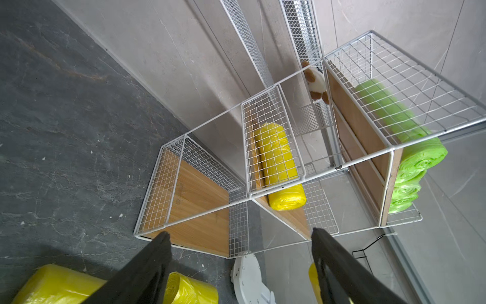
<question>What planar move lines the claw up with the shelf-side yellow roll seen at (56, 285), no forward motion (cm)? Answer in JSON. Count right and down as positive.</question>
<answer>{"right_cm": -19.8, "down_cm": 11.8}</answer>
<question>Checking alignment with the green roll seen at (424, 154): does the arm go left or right? Answer in JSON.</question>
<answer>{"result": "right"}</answer>
<question>How far does the arm still need to advance before the fingertips are even with the shelf-side yellow roll seen at (56, 285) (cm)? Answer in JSON.</question>
<answer>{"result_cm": 3.6}</answer>
<question>Report the distance the green roll seen at (424, 154) lies ahead of the fingertips along the gripper's heading. I need it in cm. Answer in JSON.</question>
<answer>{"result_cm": 9.9}</answer>
